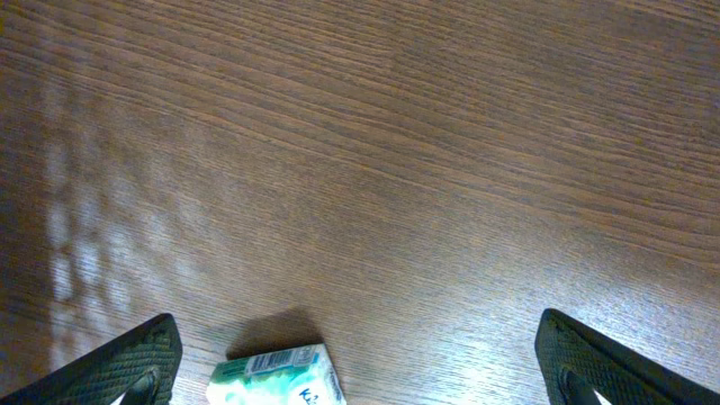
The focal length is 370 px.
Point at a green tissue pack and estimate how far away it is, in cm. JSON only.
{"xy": [286, 377], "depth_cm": 21.1}
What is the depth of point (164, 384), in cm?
8.8
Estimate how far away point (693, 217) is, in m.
0.19
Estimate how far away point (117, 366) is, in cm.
7.1
